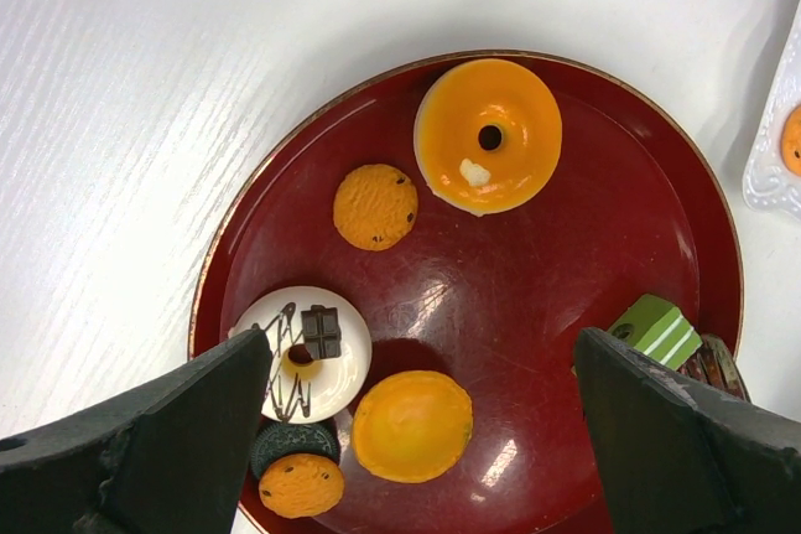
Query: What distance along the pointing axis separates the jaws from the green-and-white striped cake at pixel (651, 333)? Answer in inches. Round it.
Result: 3
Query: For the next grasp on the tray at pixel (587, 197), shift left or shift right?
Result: right
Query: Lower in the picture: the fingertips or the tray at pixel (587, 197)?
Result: the fingertips
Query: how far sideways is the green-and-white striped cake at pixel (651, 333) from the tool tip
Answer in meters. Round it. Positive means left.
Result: -0.12
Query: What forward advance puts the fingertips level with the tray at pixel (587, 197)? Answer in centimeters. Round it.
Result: 14
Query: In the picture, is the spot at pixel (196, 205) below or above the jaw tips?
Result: above
